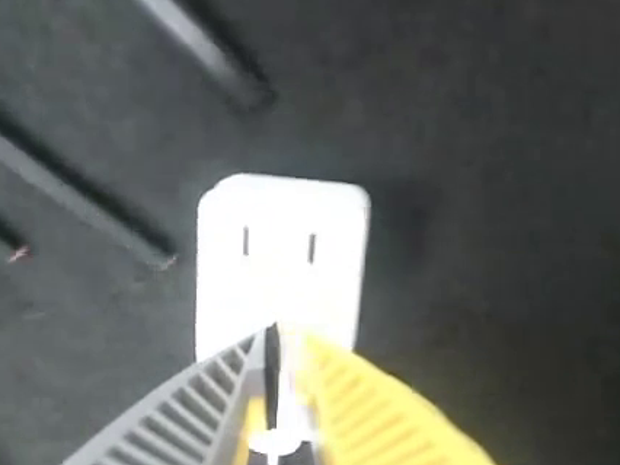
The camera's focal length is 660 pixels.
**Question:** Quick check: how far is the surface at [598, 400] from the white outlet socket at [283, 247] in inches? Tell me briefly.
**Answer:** Best guess: 3.2 inches.

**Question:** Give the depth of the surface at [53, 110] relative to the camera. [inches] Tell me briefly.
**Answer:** Somewhere near 5.6 inches.

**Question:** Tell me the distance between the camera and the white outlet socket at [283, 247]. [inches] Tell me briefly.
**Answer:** 4.6 inches or so.

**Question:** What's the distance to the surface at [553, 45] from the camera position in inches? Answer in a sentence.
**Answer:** The depth is 5.1 inches.

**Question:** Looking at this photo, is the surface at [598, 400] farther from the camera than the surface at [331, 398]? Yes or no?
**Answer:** Yes

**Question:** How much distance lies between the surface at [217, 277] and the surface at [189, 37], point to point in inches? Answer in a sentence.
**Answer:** It comes to 2.0 inches.

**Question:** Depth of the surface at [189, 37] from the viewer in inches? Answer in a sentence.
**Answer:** The depth is 5.3 inches.

